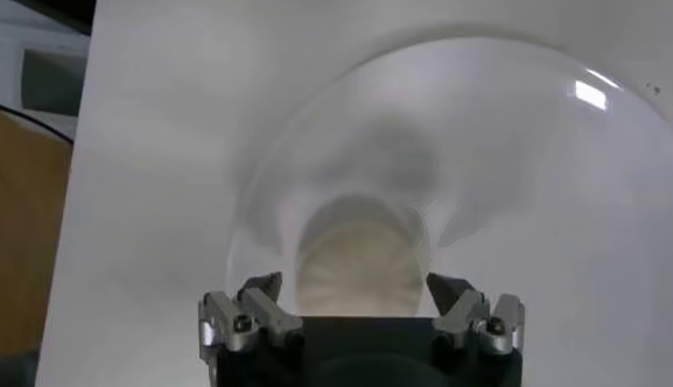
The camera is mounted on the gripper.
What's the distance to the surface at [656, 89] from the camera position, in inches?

approximately 10.6 in

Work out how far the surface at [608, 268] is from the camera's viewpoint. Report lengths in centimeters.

approximately 26.0 cm

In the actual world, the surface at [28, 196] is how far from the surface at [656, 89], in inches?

approximately 53.7 in

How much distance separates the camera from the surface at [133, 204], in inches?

approximately 10.5 in

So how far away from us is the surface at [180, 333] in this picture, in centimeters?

approximately 26.2 cm

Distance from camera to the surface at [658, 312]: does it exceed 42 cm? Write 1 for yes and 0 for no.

0

